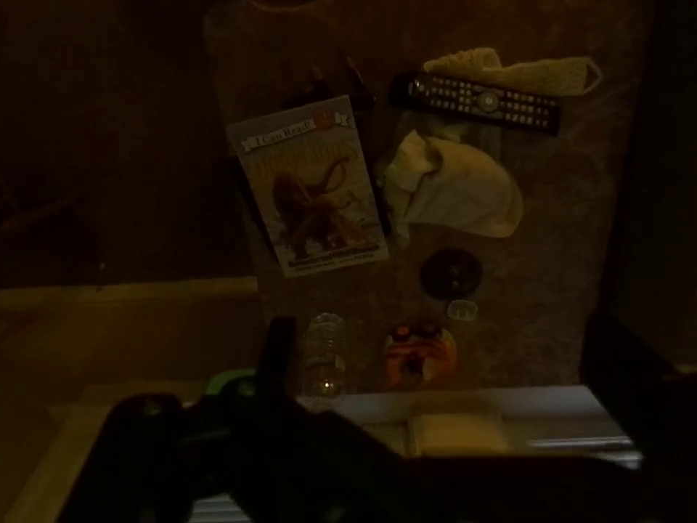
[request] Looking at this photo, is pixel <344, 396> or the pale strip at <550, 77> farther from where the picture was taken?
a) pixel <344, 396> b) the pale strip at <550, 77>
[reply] a)
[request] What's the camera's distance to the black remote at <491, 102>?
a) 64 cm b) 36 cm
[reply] a)
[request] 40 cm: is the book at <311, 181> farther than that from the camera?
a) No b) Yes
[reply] b)
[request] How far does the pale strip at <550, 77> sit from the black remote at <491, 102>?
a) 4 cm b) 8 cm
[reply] b)
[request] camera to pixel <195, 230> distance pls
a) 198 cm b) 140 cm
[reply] b)
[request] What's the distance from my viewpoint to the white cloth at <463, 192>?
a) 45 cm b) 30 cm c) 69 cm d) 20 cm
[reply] c)
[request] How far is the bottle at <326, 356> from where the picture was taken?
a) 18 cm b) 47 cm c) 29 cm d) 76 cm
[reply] d)
